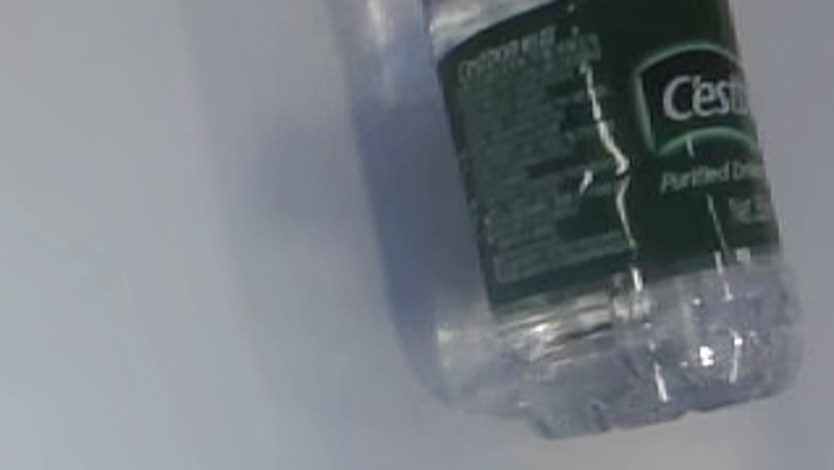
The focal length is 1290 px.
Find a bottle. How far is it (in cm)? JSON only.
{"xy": [643, 305], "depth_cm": 24.6}
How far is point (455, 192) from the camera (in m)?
0.300
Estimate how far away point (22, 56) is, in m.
0.293
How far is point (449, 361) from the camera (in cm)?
29.9
